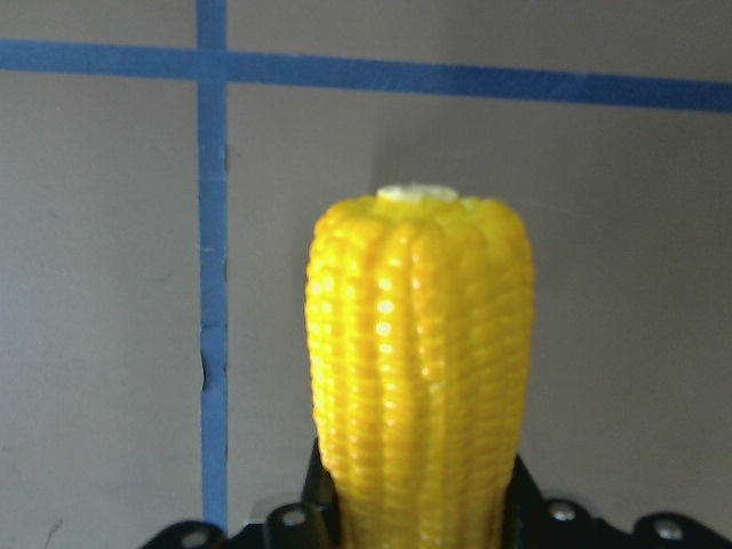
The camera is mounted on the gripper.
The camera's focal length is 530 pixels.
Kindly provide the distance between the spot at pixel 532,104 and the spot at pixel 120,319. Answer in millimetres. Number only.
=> 166
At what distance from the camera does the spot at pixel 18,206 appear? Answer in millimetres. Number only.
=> 187
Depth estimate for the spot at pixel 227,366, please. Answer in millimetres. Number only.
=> 202
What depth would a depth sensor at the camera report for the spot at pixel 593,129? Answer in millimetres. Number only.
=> 180
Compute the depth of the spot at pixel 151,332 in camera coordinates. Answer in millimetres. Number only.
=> 198
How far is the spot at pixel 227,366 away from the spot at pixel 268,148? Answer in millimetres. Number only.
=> 83
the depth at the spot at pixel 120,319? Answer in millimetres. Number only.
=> 197
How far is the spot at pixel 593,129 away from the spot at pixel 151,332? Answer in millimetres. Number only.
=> 174
